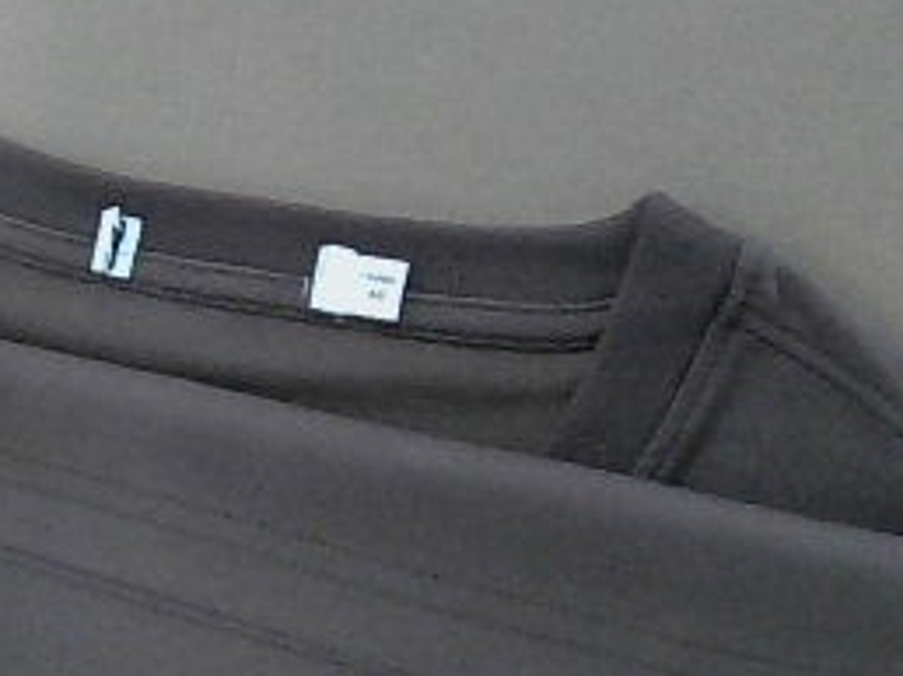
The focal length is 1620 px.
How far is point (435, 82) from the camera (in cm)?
31.9
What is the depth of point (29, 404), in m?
0.345
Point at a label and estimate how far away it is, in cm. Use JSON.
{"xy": [358, 281], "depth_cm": 32.4}
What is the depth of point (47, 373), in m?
0.343
